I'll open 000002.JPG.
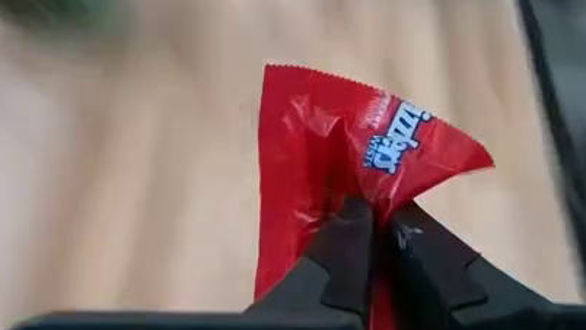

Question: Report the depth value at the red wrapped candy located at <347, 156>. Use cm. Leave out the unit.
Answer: 10.1

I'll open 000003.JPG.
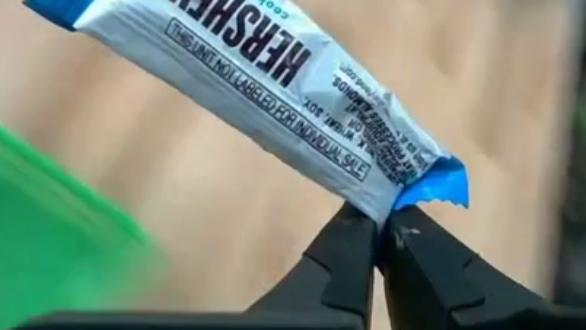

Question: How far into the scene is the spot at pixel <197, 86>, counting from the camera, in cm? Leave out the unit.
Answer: 8.7

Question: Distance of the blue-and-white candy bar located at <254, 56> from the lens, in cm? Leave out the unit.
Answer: 8.5

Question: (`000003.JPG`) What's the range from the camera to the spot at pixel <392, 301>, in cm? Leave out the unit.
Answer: 9.0

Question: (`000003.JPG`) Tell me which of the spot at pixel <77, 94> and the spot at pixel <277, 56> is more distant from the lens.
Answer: spot at pixel <77, 94>

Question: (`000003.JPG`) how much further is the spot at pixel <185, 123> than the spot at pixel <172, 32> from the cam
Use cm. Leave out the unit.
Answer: 24.8

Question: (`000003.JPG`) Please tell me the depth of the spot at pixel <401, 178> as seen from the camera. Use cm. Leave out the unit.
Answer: 9.5

